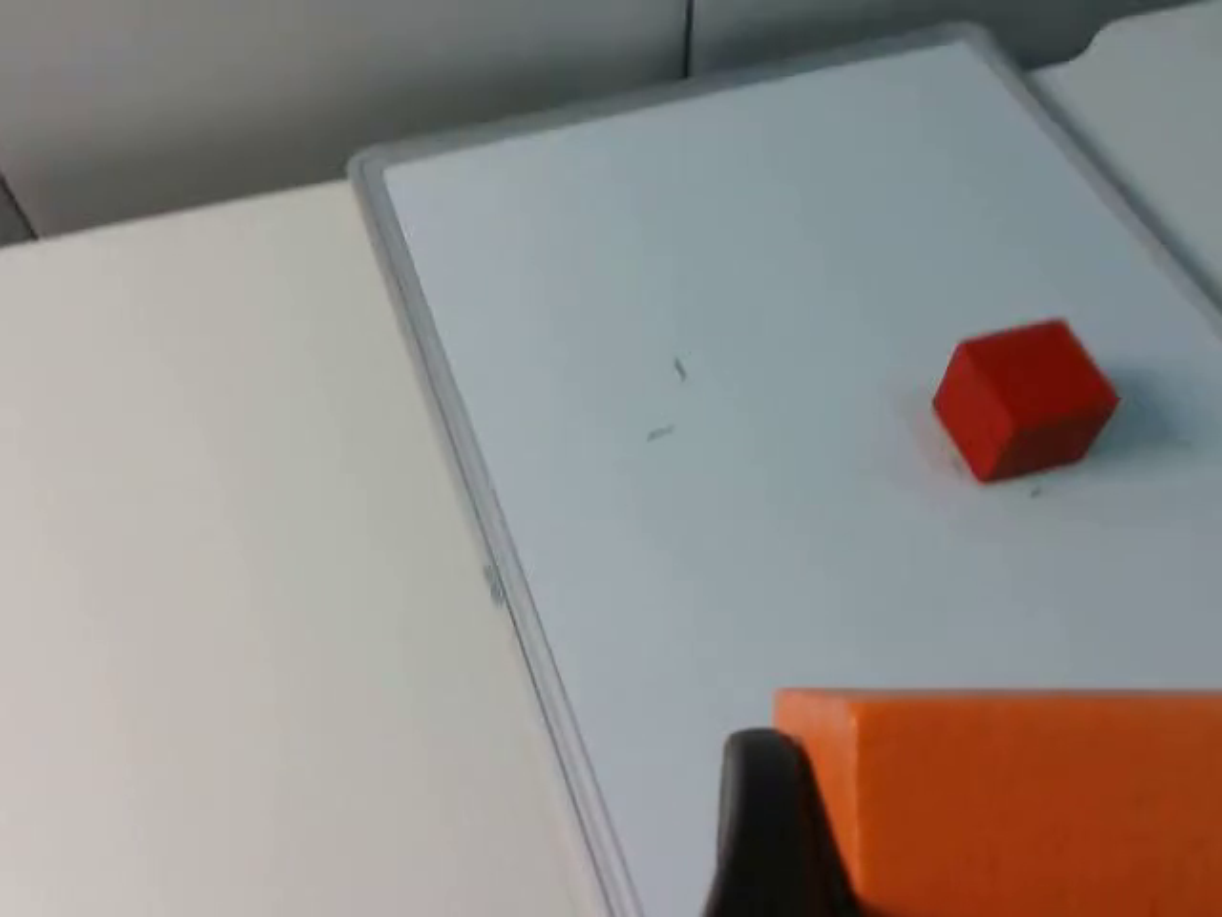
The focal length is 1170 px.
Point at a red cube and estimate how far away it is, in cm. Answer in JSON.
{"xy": [1026, 398], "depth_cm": 49.2}
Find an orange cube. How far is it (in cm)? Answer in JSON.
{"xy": [1033, 793], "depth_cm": 9.0}
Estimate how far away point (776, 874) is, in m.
0.086
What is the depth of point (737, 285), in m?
0.598
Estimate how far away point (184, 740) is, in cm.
46.4
